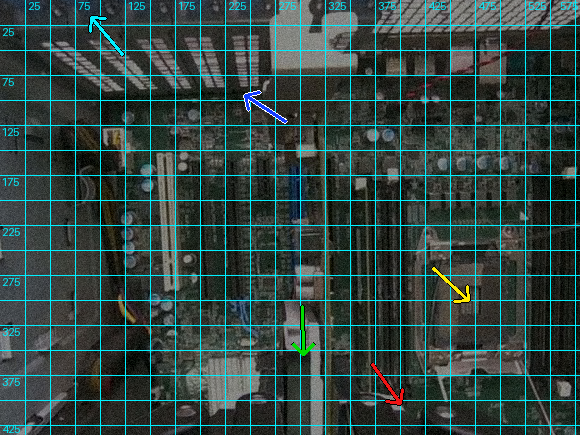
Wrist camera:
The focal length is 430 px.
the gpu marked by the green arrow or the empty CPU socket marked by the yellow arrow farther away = The empty CPU socket
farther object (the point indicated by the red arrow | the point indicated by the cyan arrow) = The point indicated by the red arrow
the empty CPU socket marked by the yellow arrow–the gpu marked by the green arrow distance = 0.199 m
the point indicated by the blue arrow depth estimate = 0.280 m
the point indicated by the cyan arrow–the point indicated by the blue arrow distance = 0.123 m
